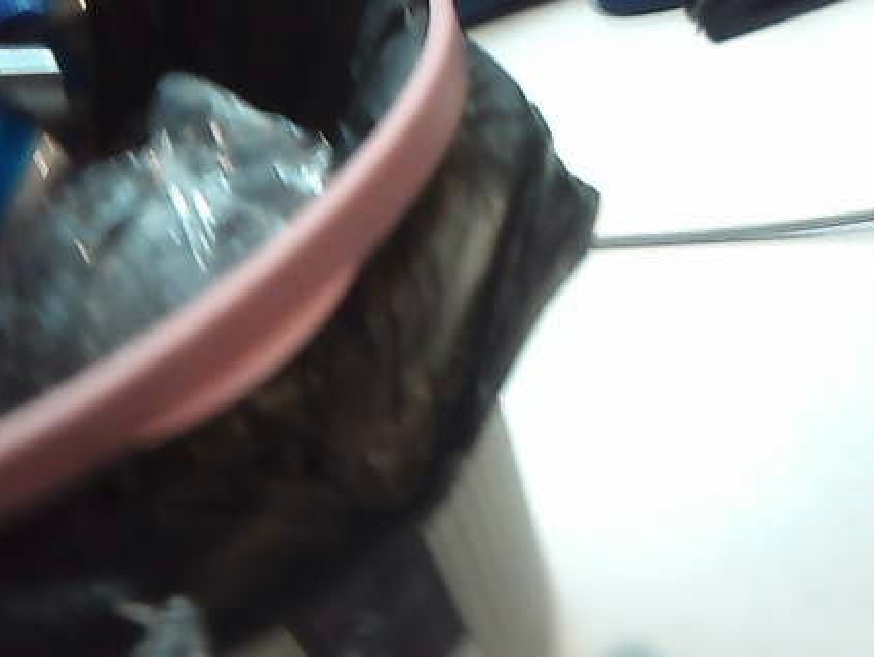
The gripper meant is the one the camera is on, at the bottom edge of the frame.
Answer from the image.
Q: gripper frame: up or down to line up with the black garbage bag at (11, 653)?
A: Move down.
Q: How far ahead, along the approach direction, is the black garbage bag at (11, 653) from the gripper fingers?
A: Estimated 1.6 in.
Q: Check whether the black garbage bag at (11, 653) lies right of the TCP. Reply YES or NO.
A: NO
